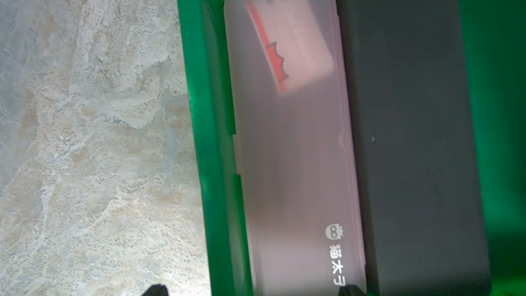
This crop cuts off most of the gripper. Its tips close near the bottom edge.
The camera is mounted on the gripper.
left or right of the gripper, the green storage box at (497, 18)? right
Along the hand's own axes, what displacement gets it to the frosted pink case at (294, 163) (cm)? right by 2.6, up by 2.9, forward by 6.3
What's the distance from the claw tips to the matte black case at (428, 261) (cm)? 11.1
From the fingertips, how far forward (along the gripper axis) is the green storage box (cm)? 12.0
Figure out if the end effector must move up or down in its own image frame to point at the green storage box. up
